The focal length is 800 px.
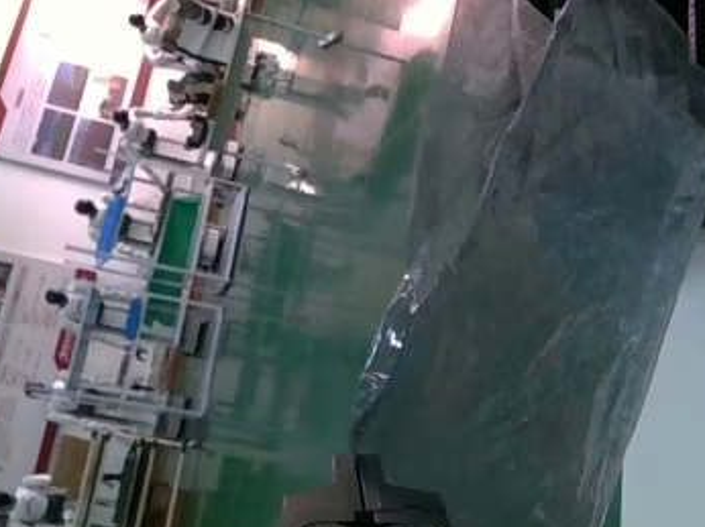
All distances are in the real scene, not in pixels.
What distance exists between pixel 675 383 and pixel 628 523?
11.0 cm

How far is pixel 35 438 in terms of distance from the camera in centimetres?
682.9

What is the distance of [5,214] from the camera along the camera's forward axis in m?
6.930

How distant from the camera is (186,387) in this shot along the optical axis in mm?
6480

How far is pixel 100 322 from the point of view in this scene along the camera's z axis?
248.08 inches

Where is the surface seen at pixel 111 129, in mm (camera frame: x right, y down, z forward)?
(-2239, -1247, 7265)

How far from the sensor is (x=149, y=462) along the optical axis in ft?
19.579

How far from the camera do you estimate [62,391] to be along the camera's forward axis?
20.409 feet

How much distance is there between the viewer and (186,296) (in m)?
6.261

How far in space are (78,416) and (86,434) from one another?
15.7 cm

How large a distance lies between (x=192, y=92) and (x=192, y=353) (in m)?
2.543

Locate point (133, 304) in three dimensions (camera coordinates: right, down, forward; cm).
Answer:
(-172.2, 31.3, 628.6)

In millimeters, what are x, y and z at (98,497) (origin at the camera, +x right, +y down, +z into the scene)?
(-1893, 1735, 6058)

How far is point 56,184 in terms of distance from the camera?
7.075 meters

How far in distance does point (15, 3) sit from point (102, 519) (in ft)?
15.168

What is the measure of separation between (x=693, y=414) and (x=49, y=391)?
21.025 ft

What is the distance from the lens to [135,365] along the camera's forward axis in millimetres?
6578
